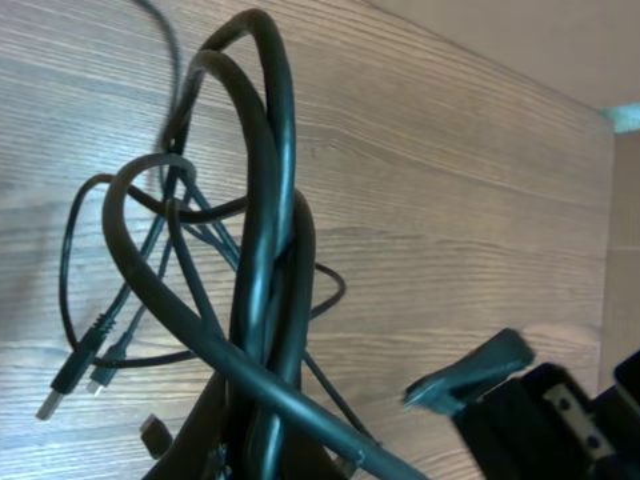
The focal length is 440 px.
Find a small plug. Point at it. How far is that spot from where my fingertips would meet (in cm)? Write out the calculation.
Where the fingertips would meet: pixel (251, 394), depth ≈ 9.5 cm
Small plug: pixel (78, 362), depth ≈ 31.9 cm
Forward = object depth - fingertip depth = 31.9 - 9.5 = 22.4 cm
Right of the fingertips ≈ -13.1 cm
Down from the fingertips ≈ 5.6 cm
Total distance = √(forward² + right² + down²) = √(22.4² + (-13.1)² + 5.6²) = 26.5 cm
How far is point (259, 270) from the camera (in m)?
0.077
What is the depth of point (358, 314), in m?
0.493
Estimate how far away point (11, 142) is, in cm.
32.2
